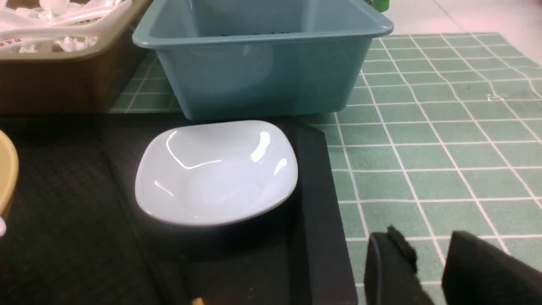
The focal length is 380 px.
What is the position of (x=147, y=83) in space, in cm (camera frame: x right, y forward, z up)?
(-16.9, 49.6, 9.8)

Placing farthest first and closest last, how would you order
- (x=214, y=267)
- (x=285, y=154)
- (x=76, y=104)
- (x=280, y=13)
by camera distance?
(x=280, y=13) → (x=76, y=104) → (x=285, y=154) → (x=214, y=267)

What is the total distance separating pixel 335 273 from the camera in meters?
0.233

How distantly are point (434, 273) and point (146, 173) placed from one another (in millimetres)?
229

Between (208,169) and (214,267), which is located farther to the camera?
(208,169)

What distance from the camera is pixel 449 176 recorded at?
344 millimetres

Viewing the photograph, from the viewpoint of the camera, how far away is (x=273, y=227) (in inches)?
11.73

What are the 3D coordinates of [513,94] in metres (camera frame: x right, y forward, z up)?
(0.275, 0.453, 0.077)

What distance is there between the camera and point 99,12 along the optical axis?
45.5cm

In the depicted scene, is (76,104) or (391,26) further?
(76,104)

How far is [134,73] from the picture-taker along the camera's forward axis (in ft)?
1.690

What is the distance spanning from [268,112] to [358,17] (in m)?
0.134

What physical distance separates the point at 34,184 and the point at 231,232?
0.620 feet

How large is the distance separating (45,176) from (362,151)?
0.970ft

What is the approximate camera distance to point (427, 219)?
304 mm

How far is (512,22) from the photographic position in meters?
0.635

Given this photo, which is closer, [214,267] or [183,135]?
[214,267]

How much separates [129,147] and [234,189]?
132 mm

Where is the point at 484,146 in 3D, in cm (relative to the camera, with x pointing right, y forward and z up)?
(19.9, 37.5, 1.2)

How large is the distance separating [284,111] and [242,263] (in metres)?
0.175

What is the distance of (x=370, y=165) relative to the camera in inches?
14.09

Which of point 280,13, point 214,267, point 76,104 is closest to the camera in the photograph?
point 214,267

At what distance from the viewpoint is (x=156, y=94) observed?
47.3 cm
